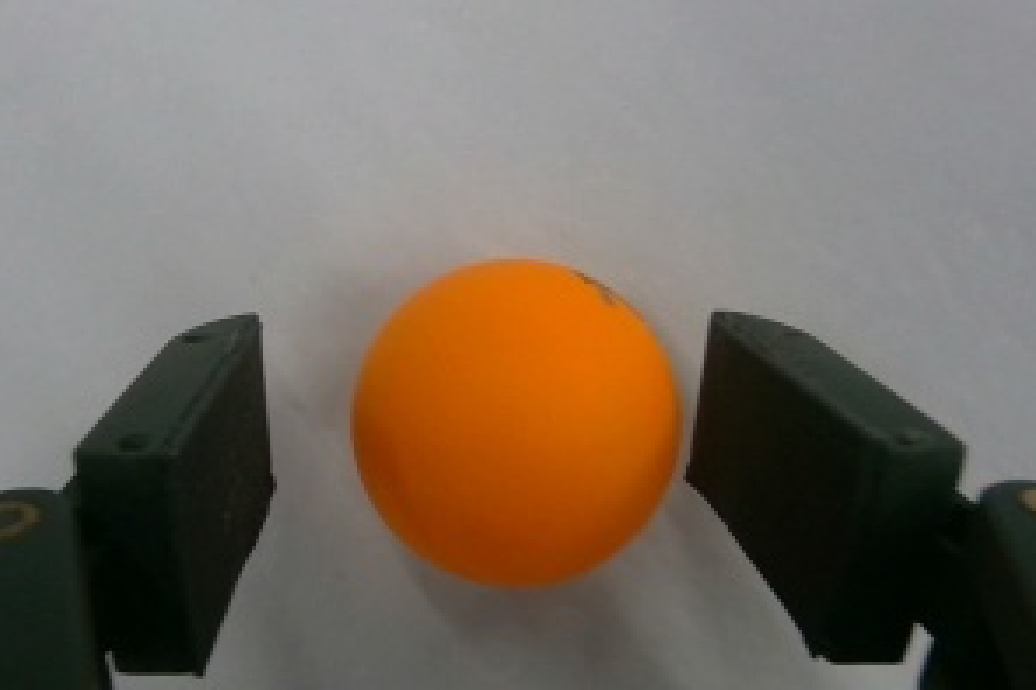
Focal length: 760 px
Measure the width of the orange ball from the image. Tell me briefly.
Around 3.9 cm across.
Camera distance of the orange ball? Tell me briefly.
Approximately 8.4 cm.
